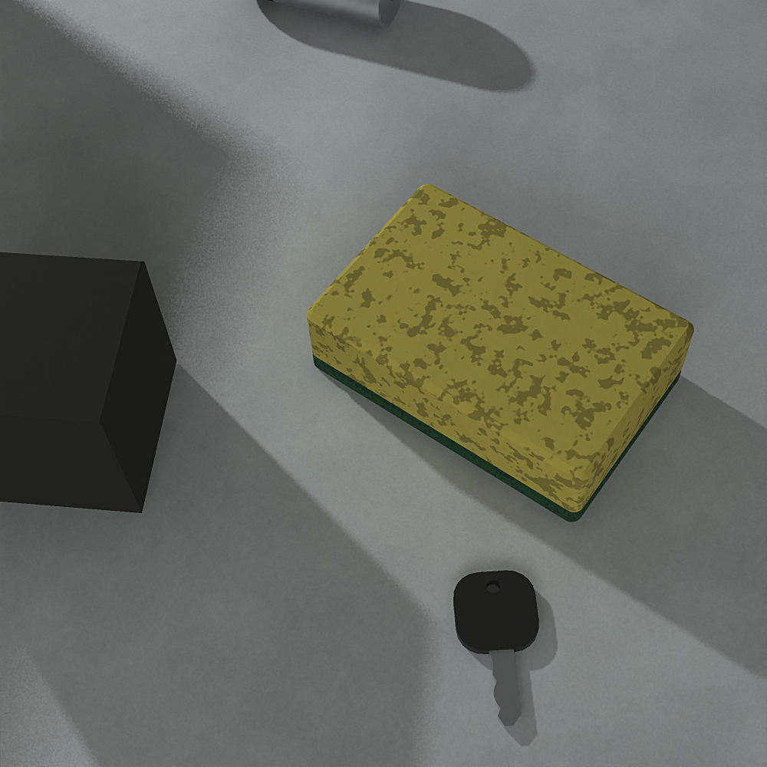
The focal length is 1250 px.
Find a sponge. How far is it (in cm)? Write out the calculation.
Location: (499, 348)
Edges: (357, 255), (642, 430)
Size in the image = √((642 - 357)² + (430 - 255)²) = 334 px
Actual size ≈ 10.5 cm
Distance from the camera = focal length × actual size / size in the image = 1250 × 10.5 / 334 = 39.3 cm
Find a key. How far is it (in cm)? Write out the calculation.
Location: (498, 629)
Edges: (492, 571), (507, 728)
Size in the image = √((507 - 492)² + (728 - 571)²) = 158 px
Actual size ≈ 4.6 cm
Distance from the camera = focal length × actual size / size in the image = 1250 × 4.6 / 158 = 36.4 cm
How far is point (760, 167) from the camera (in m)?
0.453
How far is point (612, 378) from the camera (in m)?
0.372
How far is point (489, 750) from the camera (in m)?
0.346
